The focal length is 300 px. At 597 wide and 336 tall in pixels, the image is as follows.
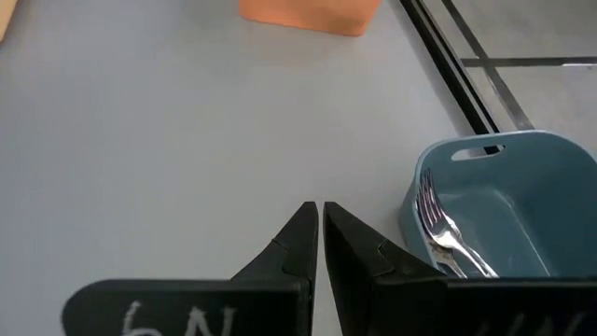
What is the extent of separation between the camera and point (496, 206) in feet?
0.92

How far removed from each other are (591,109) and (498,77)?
0.48 metres

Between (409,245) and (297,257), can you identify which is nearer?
(297,257)

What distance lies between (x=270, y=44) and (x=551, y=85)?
1917 millimetres

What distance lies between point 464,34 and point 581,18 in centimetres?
90.9

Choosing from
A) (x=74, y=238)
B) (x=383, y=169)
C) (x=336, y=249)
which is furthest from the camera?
(x=383, y=169)

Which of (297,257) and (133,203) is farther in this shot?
(133,203)

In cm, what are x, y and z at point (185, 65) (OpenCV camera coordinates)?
(-12.9, -11.4, 34.9)

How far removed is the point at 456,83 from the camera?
0.36m

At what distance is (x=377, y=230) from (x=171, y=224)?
178 mm

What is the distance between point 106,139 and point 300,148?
7.42 inches

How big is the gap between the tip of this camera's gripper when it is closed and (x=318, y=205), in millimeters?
168

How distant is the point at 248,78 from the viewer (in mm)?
347

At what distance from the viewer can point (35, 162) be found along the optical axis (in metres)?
0.27

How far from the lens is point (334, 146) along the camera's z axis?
1.018 ft

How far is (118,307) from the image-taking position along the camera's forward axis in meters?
0.03

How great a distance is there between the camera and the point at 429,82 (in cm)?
37.0

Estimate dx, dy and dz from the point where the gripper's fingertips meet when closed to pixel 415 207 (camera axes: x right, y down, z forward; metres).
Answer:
(0.078, 0.013, 0.114)

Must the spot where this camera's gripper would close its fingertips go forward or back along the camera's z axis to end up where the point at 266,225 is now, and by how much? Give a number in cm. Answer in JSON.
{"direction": "forward", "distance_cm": 15.3}

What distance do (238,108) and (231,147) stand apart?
49mm

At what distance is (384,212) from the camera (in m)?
0.28

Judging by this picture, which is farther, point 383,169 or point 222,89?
point 222,89

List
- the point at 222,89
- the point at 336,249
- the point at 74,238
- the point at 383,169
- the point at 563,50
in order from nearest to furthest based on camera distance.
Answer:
the point at 336,249, the point at 74,238, the point at 383,169, the point at 222,89, the point at 563,50

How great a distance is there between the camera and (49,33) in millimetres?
358

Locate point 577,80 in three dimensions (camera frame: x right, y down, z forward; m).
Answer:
(1.565, -0.465, 1.667)

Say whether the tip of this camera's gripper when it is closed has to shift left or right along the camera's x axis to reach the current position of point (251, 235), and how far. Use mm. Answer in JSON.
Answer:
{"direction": "left", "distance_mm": 49}

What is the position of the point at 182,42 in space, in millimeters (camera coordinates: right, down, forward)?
(-139, -149, 368)
